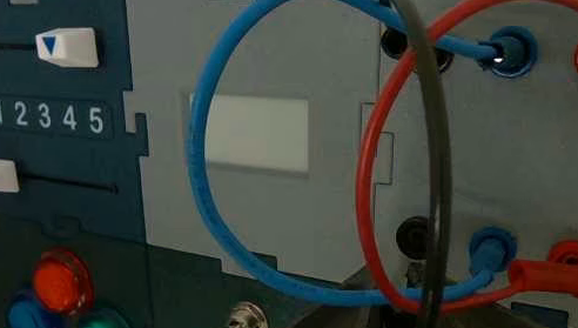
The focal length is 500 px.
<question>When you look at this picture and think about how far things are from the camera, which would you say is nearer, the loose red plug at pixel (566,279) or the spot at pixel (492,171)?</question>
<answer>loose red plug at pixel (566,279)</answer>
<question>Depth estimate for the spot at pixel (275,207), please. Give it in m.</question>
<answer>0.177</answer>
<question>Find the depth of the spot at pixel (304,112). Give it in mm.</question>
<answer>165</answer>
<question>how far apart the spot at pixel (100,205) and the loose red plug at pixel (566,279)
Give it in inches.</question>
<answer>7.1</answer>
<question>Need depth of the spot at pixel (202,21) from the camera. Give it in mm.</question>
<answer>178</answer>
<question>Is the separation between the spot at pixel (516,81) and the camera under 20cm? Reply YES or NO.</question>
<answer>YES</answer>
